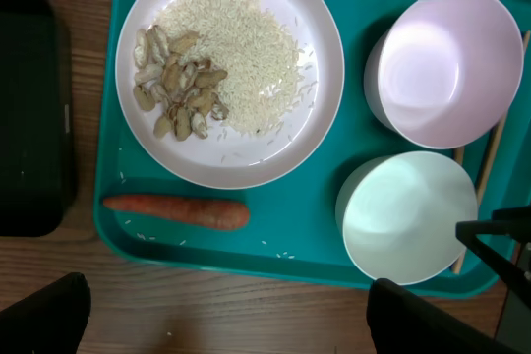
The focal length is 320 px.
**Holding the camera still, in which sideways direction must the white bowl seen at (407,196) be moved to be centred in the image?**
left

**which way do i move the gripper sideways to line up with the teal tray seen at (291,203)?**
right

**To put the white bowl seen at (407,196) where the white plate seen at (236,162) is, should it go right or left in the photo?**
left

